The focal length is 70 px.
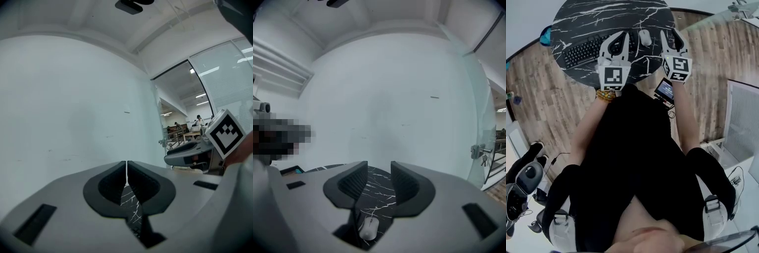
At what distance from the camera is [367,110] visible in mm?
704

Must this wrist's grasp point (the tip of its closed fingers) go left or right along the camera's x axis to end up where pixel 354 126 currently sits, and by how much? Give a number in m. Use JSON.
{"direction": "left", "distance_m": 0.244}

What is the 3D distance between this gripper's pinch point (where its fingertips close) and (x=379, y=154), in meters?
0.604

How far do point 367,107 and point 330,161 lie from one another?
2.691 feet

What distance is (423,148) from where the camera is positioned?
23.16 inches

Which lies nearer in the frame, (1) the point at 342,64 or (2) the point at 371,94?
(2) the point at 371,94

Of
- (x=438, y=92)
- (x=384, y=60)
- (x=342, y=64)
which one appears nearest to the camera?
(x=438, y=92)

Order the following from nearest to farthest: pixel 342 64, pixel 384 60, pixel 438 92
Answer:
pixel 438 92, pixel 384 60, pixel 342 64

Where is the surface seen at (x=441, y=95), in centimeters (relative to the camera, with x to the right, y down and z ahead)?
(58.4, -29.2, 55.4)

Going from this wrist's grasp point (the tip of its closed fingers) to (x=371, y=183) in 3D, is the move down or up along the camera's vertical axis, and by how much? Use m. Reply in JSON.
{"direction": "down", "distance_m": 0.346}

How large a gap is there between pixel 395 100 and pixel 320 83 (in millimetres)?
1180

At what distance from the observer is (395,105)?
0.648m

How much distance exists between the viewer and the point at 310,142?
2.988 ft

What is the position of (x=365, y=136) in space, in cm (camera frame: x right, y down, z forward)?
(-13.0, 9.8, 70.7)

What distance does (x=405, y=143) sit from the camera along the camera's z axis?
2.052ft

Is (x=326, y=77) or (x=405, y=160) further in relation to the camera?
(x=326, y=77)

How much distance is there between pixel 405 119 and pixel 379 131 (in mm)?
254

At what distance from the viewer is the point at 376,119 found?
686 millimetres

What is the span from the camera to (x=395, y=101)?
0.650 metres

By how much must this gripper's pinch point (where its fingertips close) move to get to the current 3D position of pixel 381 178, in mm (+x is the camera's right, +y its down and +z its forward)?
(28, 349, 405)

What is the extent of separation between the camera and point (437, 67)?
548 mm

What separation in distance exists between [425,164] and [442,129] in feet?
1.145

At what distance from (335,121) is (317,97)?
568mm

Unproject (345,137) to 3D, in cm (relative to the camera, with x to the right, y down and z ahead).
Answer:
(-36.4, 11.5, 75.7)

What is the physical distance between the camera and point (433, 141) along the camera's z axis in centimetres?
57.2

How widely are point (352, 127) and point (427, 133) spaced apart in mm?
714

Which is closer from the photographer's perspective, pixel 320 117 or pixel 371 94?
pixel 371 94
